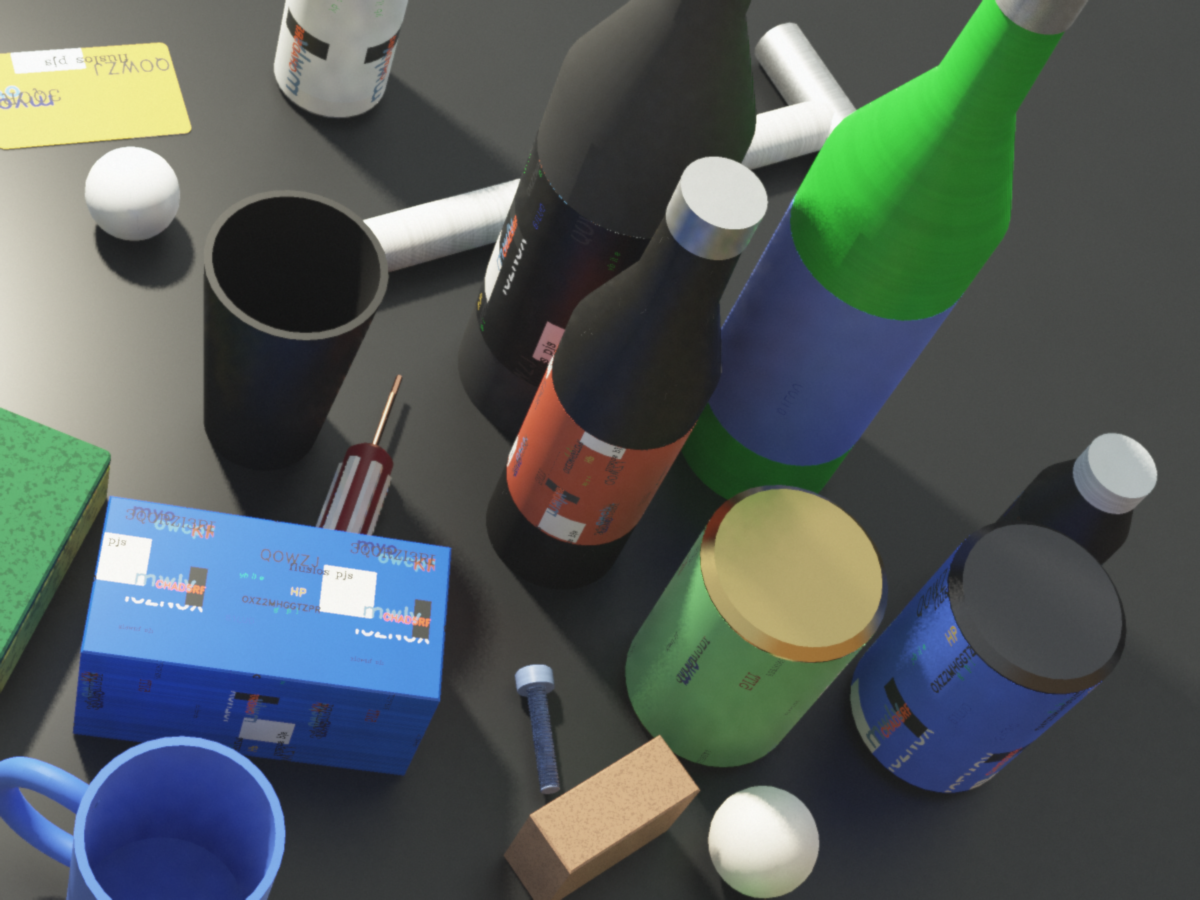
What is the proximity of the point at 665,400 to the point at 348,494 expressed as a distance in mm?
159

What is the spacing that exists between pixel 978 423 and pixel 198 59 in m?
0.406

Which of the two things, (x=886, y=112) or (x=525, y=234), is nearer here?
(x=886, y=112)

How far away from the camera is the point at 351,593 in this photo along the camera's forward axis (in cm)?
70.5

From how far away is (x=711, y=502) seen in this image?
2.809 feet

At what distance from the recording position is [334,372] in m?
0.744

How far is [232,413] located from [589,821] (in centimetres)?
21.4

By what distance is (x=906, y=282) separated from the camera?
0.719 m

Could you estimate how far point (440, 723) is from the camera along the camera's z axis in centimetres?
76.7

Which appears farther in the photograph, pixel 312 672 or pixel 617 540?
pixel 617 540

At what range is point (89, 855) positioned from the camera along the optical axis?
67.6cm

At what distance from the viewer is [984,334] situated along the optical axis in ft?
3.120

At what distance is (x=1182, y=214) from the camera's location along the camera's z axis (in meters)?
1.033

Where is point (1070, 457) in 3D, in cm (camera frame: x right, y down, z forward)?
(22.5, 0.4, 92.5)

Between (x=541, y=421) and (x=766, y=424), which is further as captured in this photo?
(x=766, y=424)

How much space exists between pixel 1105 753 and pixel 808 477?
0.177 meters

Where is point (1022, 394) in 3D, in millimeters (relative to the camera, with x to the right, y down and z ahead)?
(205, -27, 937)

